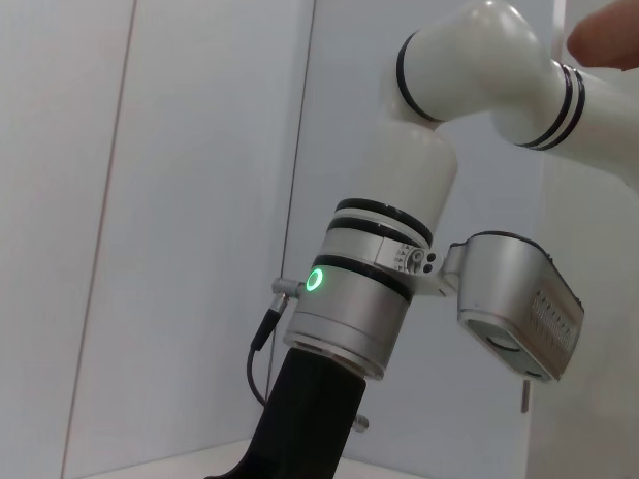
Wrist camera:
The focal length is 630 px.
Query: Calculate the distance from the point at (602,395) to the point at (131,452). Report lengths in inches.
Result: About 51.3in apart.
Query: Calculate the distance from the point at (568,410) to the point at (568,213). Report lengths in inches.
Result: About 21.2in apart.
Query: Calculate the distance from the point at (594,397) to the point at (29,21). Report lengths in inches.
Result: About 61.6in apart.
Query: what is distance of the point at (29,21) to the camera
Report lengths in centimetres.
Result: About 59.4cm.
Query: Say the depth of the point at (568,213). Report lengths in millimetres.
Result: Its depth is about 1780mm.
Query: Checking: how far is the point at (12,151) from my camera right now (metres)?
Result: It's 0.585m away.
